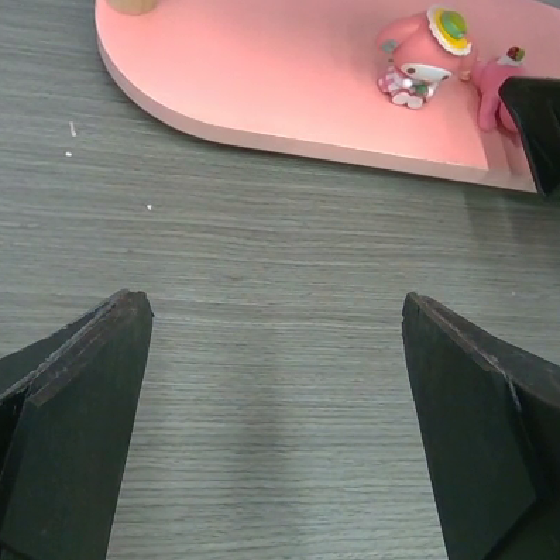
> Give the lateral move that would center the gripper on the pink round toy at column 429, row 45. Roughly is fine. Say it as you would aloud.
Right eighty-one millimetres
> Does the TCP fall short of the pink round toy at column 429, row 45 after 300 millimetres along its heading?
No
